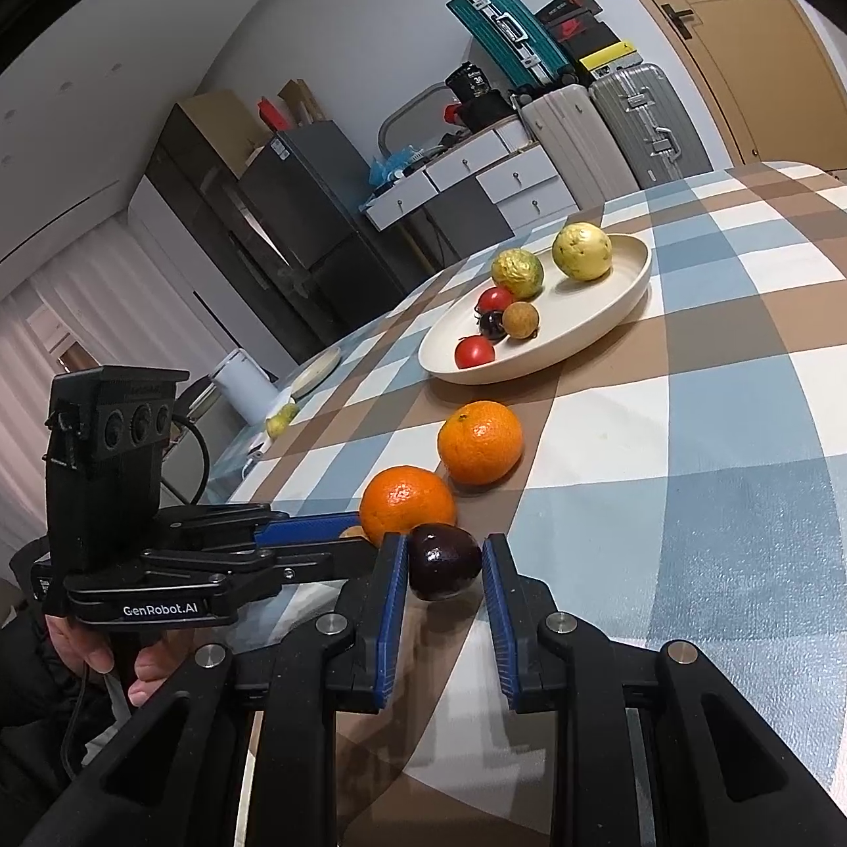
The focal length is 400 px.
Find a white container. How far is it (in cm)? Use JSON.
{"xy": [246, 388], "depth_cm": 112.9}
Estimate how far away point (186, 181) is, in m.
1.99
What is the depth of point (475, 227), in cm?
215.5
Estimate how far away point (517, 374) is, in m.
0.23
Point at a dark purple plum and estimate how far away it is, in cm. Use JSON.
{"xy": [445, 561], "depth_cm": 12.1}
